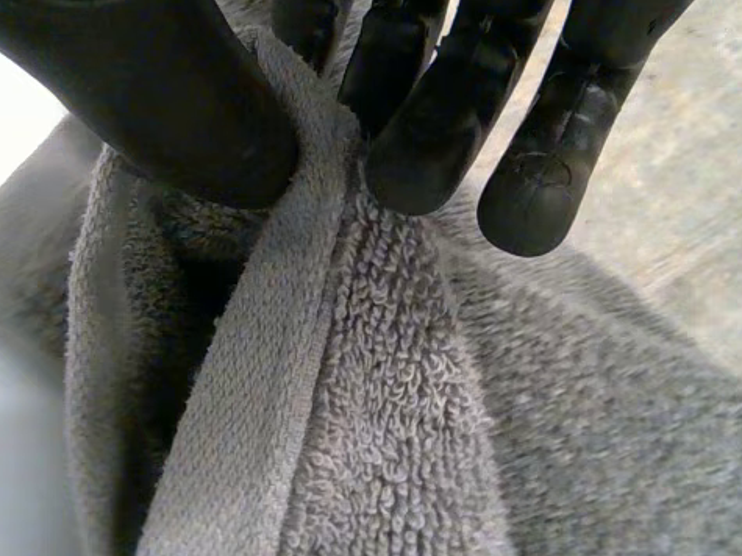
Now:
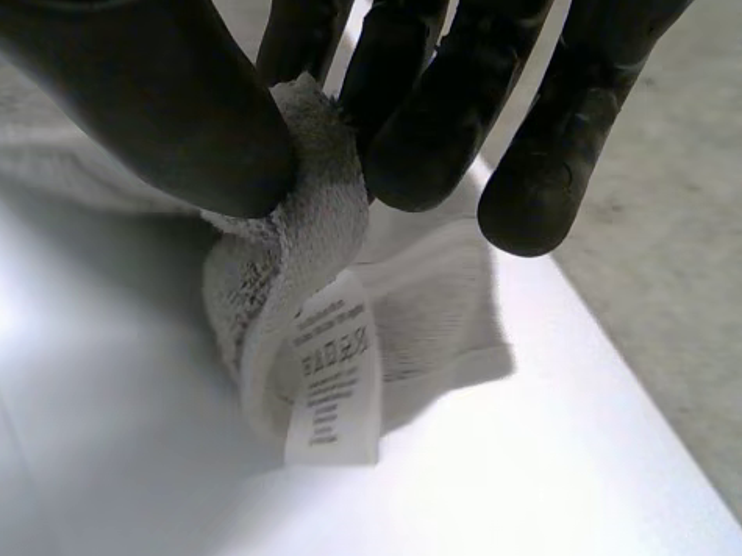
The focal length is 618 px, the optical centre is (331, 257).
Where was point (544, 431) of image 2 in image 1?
out of view
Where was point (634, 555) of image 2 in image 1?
out of view
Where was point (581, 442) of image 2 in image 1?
out of view
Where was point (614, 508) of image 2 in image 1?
out of view
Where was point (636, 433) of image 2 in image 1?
out of view
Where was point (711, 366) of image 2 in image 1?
out of view
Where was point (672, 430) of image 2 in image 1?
out of view
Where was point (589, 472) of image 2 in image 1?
out of view
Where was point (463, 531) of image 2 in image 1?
out of view
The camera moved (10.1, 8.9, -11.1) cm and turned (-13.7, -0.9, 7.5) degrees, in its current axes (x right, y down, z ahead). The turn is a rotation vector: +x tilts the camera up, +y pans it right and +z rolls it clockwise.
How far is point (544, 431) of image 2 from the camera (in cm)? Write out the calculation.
Same point in image 1: out of view, so can't triangulate
Estimated depth ≈ 46.6 cm
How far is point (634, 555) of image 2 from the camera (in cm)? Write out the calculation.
Same point in image 1: out of view, so can't triangulate
Estimated depth ≈ 45.0 cm
